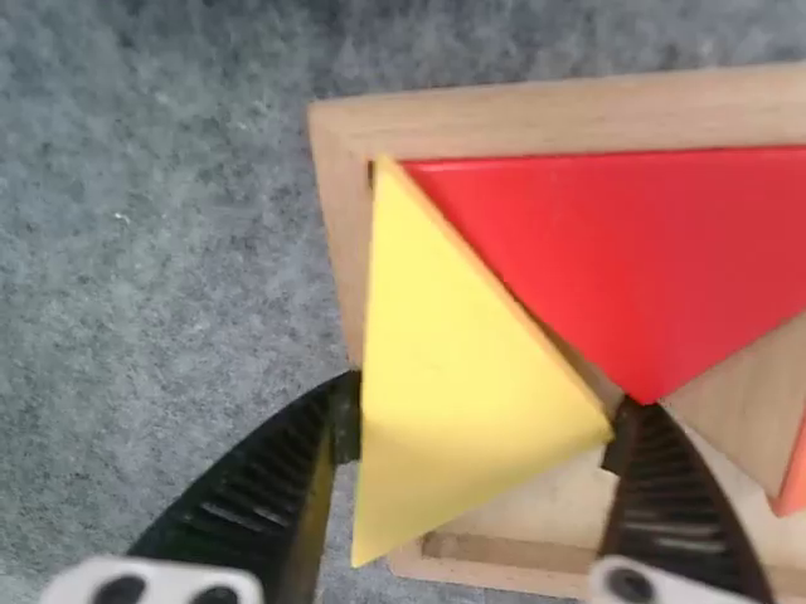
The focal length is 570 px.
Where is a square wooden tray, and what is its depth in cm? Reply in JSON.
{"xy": [338, 189], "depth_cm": 10.5}
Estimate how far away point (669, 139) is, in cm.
9.1
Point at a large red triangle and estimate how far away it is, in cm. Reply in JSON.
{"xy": [630, 252], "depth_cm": 10.1}
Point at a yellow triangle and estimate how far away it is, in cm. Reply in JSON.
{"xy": [441, 391], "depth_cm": 11.5}
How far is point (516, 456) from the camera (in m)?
0.122
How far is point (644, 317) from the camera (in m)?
0.107
